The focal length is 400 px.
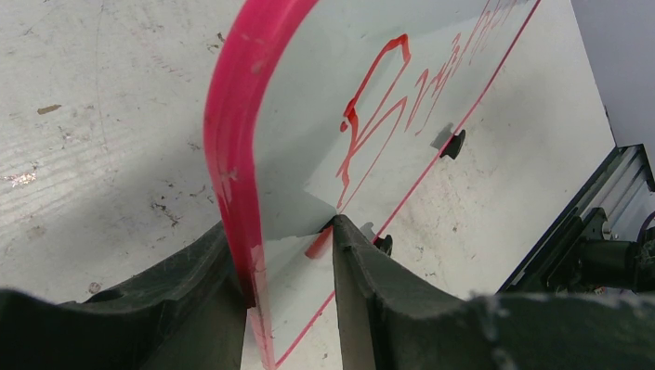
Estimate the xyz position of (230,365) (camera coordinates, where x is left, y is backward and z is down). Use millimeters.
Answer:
(26, -108, 49)

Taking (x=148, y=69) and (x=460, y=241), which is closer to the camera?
(x=148, y=69)

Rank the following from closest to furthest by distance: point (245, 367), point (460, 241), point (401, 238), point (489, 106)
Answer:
point (245, 367)
point (401, 238)
point (460, 241)
point (489, 106)

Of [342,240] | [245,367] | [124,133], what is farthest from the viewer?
[245,367]

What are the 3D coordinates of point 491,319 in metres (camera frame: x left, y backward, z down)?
(-0.013, -0.034, 0.011)

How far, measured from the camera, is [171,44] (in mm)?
267

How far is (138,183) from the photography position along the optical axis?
250 millimetres

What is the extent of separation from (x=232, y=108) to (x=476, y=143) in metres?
0.436

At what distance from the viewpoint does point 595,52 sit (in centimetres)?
70.3

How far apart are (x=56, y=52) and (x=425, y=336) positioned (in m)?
0.269

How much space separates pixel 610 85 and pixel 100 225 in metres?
0.811

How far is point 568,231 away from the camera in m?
0.556

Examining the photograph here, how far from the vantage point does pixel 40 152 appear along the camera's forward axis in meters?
0.219

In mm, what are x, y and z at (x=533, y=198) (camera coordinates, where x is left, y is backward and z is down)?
(-262, -527, 17)

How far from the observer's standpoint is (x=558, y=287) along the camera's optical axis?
1.756ft

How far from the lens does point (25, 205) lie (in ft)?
0.701

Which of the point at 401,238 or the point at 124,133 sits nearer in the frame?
the point at 124,133

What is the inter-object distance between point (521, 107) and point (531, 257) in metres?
0.190

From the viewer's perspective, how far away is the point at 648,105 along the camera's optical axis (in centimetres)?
69.1

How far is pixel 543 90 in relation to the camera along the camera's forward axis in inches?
21.96

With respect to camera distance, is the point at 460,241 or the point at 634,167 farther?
the point at 634,167

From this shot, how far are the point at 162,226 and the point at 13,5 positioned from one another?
6.09 inches

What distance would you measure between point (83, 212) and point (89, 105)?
6.6 centimetres
